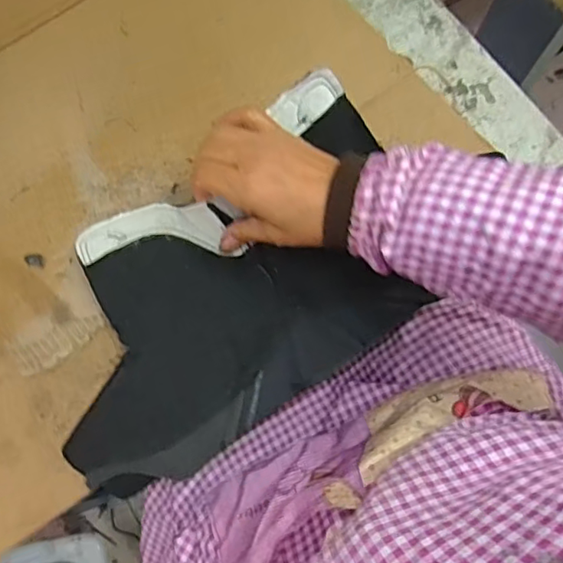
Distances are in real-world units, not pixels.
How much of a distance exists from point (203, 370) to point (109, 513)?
2.442ft

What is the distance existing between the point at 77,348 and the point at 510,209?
0.322m

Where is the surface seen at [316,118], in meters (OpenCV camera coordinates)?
(0.024, -0.126, 0.442)

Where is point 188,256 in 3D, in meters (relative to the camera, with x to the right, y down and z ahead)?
(-0.077, -0.020, 0.451)

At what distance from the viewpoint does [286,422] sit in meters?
0.557

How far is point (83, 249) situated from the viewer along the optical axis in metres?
0.445

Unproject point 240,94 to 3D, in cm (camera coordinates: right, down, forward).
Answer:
(-4.0, -16.6, 50.4)

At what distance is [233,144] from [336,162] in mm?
73

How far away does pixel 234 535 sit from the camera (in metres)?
0.468

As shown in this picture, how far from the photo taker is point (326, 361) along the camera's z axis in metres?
0.448

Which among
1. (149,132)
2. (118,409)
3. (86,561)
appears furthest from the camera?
(86,561)

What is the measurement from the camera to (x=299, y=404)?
0.567 m

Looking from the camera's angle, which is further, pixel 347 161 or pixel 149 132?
pixel 149 132

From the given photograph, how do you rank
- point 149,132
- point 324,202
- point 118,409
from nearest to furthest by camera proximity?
point 324,202
point 118,409
point 149,132

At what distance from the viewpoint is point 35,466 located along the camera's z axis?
1.374 ft

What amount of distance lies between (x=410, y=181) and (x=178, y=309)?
0.198 meters

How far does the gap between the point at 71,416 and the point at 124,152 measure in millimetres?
224

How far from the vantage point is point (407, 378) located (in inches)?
21.10

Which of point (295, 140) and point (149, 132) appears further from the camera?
point (149, 132)

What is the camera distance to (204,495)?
504mm

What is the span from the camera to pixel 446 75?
54.0cm

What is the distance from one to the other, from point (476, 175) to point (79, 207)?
31.0 centimetres

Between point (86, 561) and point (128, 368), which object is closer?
point (128, 368)
